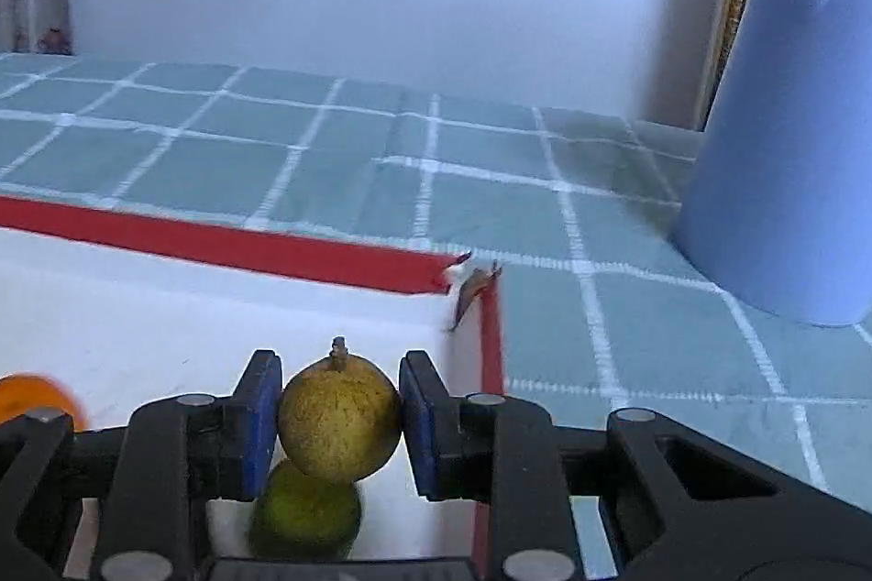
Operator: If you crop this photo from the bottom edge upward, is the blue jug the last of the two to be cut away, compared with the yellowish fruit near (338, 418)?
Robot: Yes
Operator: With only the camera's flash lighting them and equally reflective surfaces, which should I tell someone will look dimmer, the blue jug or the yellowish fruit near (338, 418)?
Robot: The blue jug
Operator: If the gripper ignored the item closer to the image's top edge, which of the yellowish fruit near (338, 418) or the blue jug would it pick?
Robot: The yellowish fruit
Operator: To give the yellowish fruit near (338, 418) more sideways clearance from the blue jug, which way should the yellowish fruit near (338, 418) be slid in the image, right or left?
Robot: Left
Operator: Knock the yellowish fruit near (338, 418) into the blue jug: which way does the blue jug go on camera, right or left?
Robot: Right
